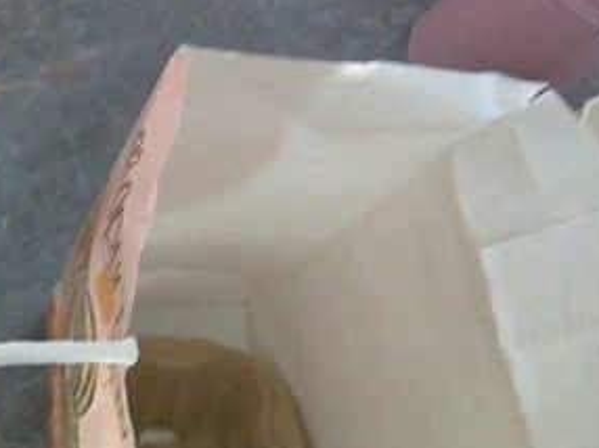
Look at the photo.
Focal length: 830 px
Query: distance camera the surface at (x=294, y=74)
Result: It's roughly 21.3 centimeters from the lens.
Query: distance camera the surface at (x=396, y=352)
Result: It's roughly 32.4 centimeters from the lens.
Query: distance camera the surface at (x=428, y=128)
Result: It's roughly 26.0 centimeters from the lens.
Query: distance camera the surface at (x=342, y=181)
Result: It's roughly 29.9 centimeters from the lens.
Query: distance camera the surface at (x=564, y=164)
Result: It's roughly 24.5 centimeters from the lens.
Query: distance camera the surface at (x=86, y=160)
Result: It's roughly 45.8 centimeters from the lens.
